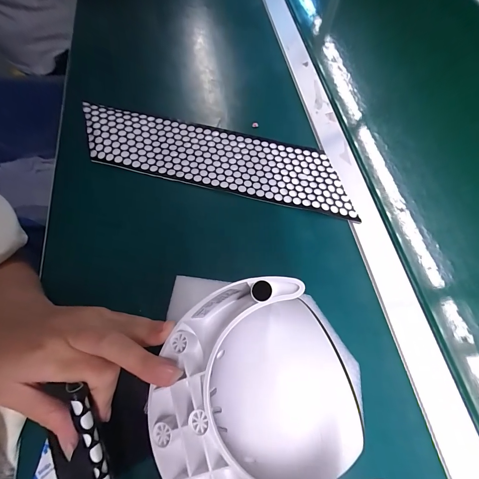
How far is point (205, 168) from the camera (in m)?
0.356
